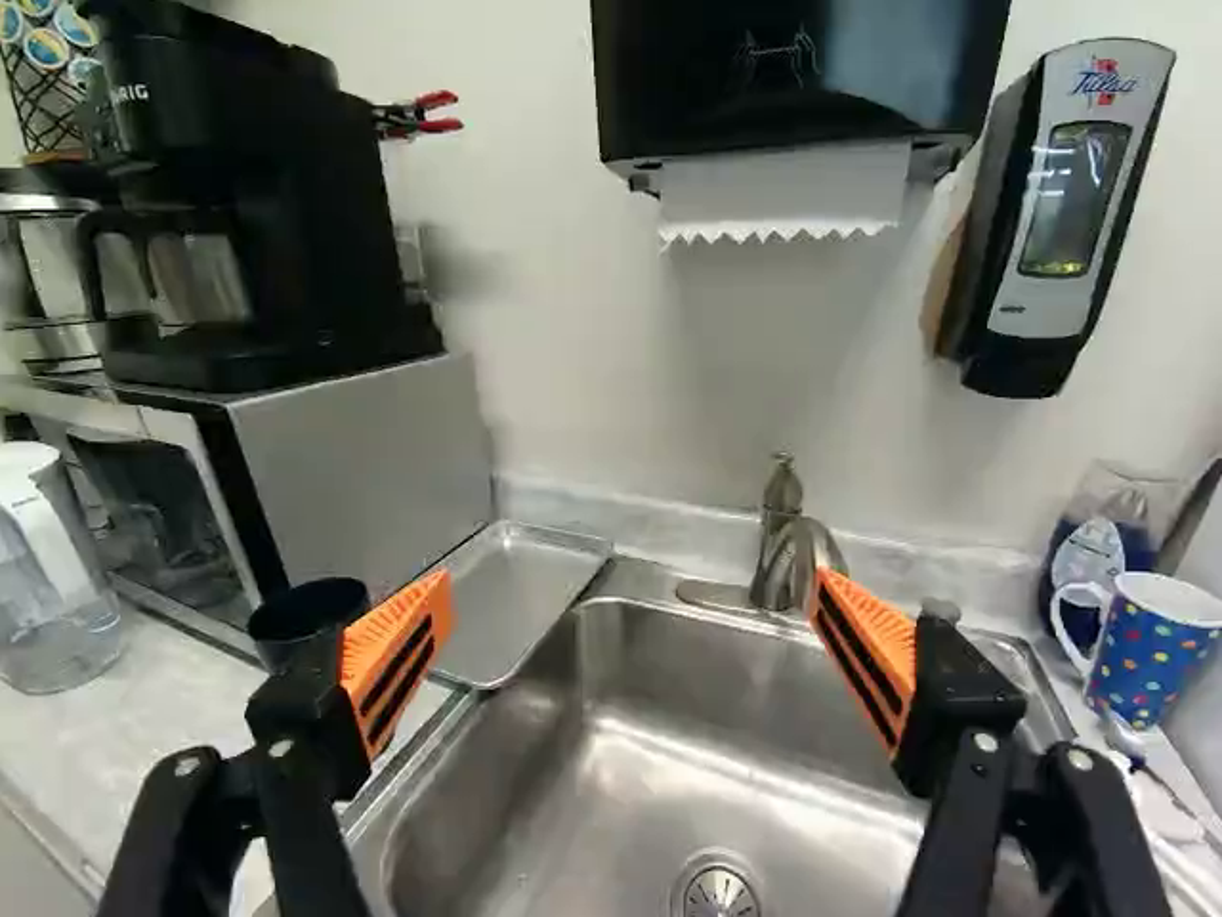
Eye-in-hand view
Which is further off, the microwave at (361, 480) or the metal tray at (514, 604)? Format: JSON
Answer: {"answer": "metal tray"}
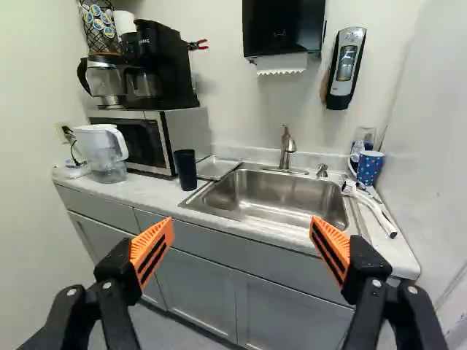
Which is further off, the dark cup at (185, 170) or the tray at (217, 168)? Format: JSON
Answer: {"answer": "tray"}
